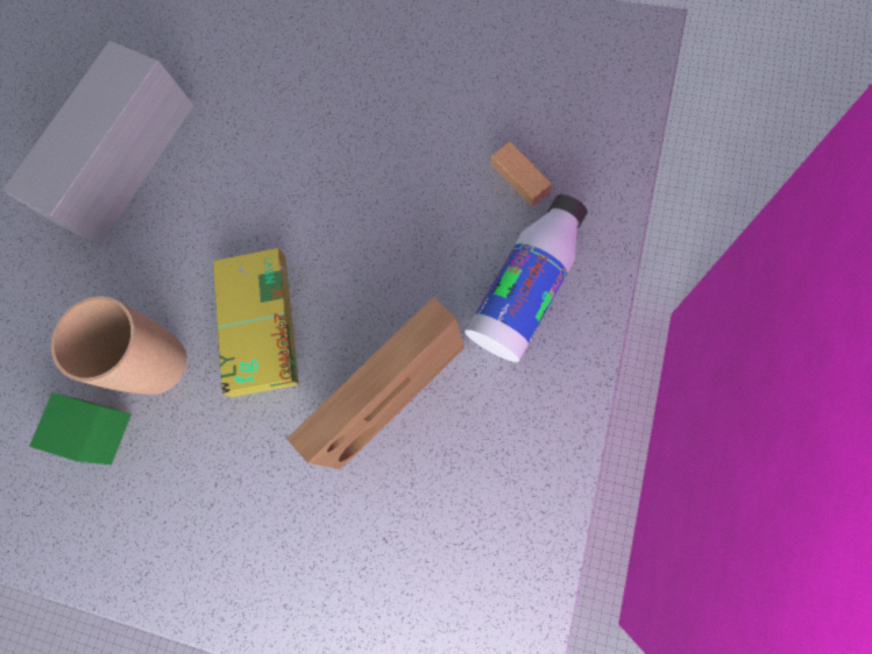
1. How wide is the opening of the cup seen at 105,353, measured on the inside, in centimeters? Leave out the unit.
6.1
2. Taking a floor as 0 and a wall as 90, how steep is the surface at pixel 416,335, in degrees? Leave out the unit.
0
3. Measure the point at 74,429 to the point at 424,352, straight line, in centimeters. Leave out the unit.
29.2
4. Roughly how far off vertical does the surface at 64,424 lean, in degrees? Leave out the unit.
90
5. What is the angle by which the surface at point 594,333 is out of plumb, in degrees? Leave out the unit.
90
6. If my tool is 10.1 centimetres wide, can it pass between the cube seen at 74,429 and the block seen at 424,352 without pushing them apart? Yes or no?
Yes
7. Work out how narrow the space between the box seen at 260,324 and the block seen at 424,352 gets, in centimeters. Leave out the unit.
5.4
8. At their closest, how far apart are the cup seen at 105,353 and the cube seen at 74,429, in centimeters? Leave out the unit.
1.6
